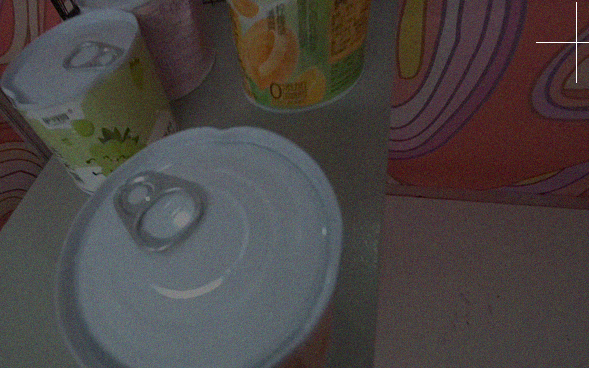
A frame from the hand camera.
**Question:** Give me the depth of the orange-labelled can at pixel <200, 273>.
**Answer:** 7.4 centimetres

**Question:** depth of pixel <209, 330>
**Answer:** 6.6 centimetres

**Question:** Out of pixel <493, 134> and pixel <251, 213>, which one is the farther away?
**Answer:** pixel <493, 134>

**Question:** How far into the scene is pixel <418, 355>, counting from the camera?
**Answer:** 44.5 centimetres

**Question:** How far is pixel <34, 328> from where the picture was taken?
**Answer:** 12.2 centimetres

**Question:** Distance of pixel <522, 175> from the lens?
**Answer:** 59.2 centimetres

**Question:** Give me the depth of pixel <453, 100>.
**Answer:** 52.0 centimetres

